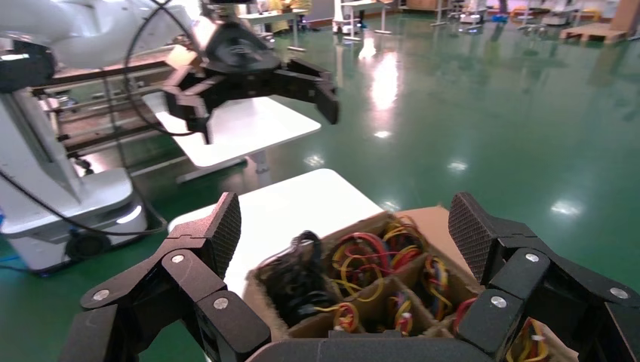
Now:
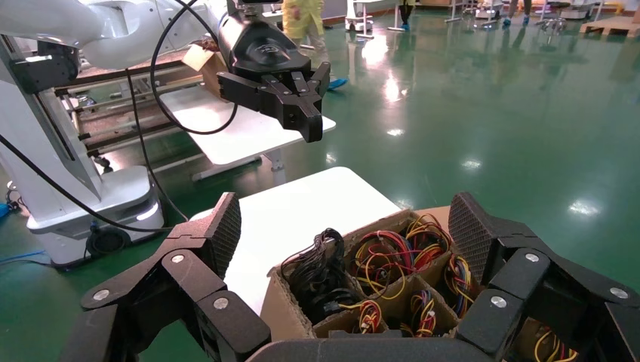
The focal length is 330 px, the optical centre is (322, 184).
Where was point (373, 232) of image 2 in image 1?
[352, 234]
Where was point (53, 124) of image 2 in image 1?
[29, 125]
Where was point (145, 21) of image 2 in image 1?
[118, 20]
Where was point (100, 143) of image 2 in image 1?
[80, 145]
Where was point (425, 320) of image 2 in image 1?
[400, 321]
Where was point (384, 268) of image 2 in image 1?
[361, 270]
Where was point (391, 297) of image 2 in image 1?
[367, 299]
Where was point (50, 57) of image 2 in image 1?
[26, 56]
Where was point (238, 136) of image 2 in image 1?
[223, 138]
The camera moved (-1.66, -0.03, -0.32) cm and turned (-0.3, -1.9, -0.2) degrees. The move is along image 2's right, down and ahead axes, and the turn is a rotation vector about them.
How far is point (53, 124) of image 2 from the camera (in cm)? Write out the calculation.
In image 1: (29, 125)
Lens distortion: small
Without the rotation = (29, 125) rotated by (0.3, 1.9, 0.2) degrees = (48, 124)
Shift in x = 48 - 53 = -5 px, too small to triangulate
Depth: about 139.8 cm
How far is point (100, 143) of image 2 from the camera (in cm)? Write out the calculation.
In image 1: (80, 145)
Lens distortion: small
Without the rotation = (80, 145) rotated by (0.3, 1.9, 0.2) degrees = (96, 143)
Shift in x = 96 - 100 = -4 px, too small to triangulate
Depth: about 190.4 cm
